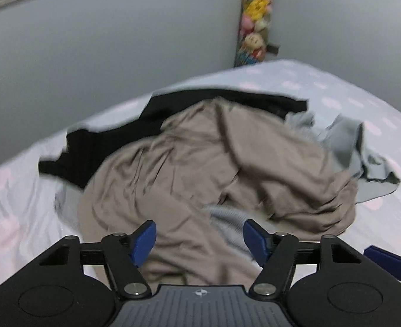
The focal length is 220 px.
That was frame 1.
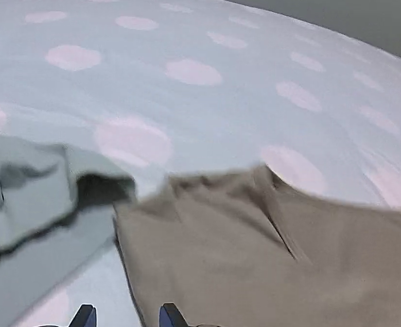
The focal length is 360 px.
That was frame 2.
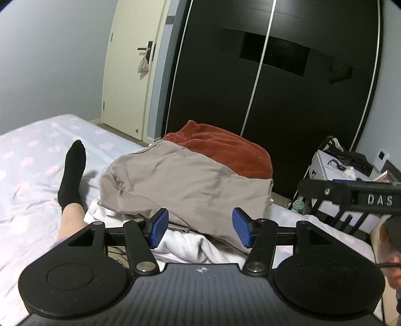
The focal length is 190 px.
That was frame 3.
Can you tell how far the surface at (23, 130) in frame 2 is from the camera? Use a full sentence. Seen from the camera, the surface at (23, 130) in frame 2 lies at a depth of 11.6 in.
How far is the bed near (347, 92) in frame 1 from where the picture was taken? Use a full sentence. The bed near (347, 92) in frame 1 has a depth from the camera of 28.6 in.
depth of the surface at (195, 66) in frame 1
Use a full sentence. The surface at (195, 66) in frame 1 is at a depth of 62.9 in.
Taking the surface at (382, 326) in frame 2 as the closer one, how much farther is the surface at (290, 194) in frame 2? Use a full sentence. Subtracting the depth of the surface at (382, 326) in frame 2 from that of the surface at (290, 194) in frame 2 gives 3.1 in.
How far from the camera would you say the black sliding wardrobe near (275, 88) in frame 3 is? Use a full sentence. The camera's distance to the black sliding wardrobe near (275, 88) in frame 3 comes out to 50.3 in.
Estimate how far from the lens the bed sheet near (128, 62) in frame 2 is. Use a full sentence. The bed sheet near (128, 62) in frame 2 has a depth from the camera of 17.5 in.
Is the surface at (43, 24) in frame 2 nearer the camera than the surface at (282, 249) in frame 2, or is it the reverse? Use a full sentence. Between the surface at (43, 24) in frame 2 and the surface at (282, 249) in frame 2, the lens is nearest to the surface at (282, 249) in frame 2.
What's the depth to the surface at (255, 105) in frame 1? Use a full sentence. In camera coordinates, the surface at (255, 105) in frame 1 has a depth of 14.6 in.
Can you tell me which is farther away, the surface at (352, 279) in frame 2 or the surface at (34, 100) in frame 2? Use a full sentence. When the surface at (352, 279) in frame 2 and the surface at (34, 100) in frame 2 are compared by camera distance, the farther is the surface at (34, 100) in frame 2.
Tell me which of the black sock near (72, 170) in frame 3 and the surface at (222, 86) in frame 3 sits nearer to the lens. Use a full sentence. Of the black sock near (72, 170) in frame 3 and the surface at (222, 86) in frame 3, the camera is closer to the black sock near (72, 170) in frame 3.
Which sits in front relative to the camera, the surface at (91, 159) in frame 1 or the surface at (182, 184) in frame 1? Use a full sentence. Of the surface at (91, 159) in frame 1 and the surface at (182, 184) in frame 1, nearest the camera position is the surface at (182, 184) in frame 1.
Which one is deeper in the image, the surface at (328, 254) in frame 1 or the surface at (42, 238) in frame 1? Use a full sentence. Given the surface at (42, 238) in frame 1 and the surface at (328, 254) in frame 1, the farther one from the lens is the surface at (42, 238) in frame 1.
